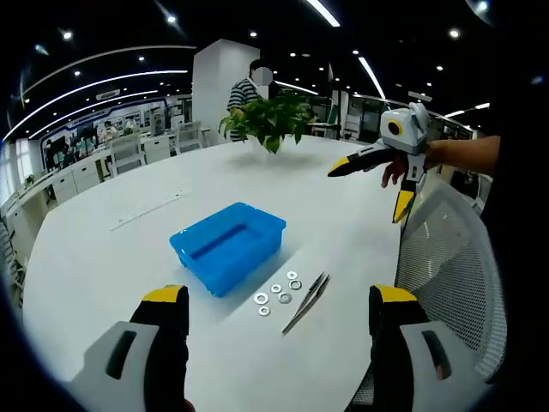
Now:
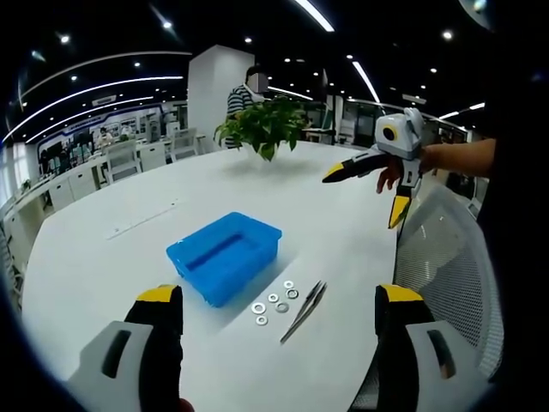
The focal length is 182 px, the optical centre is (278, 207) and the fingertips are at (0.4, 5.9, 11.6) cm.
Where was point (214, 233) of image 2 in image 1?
[218, 223]
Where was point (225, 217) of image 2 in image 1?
[229, 207]
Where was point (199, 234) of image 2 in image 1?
[203, 224]
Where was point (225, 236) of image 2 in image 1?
[229, 226]
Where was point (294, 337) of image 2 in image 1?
[296, 328]
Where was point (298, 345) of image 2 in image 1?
[300, 337]
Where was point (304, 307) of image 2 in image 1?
[307, 298]
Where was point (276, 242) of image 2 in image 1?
[280, 233]
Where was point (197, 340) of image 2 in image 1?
[201, 331]
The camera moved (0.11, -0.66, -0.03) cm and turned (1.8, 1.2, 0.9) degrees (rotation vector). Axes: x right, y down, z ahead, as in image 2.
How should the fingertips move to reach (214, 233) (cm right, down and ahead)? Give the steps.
Same point in image 1: (218, 223)
Lens distortion: small
Without the rotation = (218, 223) rotated by (-1.8, -1.2, -0.9) degrees = (214, 230)
Shift in y = 230 − 233 = -3 px, too small to triangulate
Depth ≈ 32.9 cm
Right of the camera ≈ -12.1 cm
Down from the camera ≈ 4.9 cm
Offset = (right, down, depth) − fingertips = (-12.1, 4.9, 32.9) − (0.4, 5.9, 11.6) = (-12.5, -1.0, 21.3) cm
Between the fingers? no
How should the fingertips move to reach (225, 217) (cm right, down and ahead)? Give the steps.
Same point in image 1: (229, 207)
Lens distortion: small
Without the rotation = (229, 207) rotated by (-1.8, -1.2, -0.9) degrees = (225, 214)
Shift in y = 214 − 217 = -3 px, too small to triangulate
Depth ≈ 34.5 cm
Right of the camera ≈ -10.5 cm
Down from the camera ≈ 2.0 cm
Offset = (right, down, depth) − fingertips = (-10.5, 2.0, 34.5) − (0.4, 5.9, 11.6) = (-10.9, -3.9, 22.9) cm
Between the fingers? no
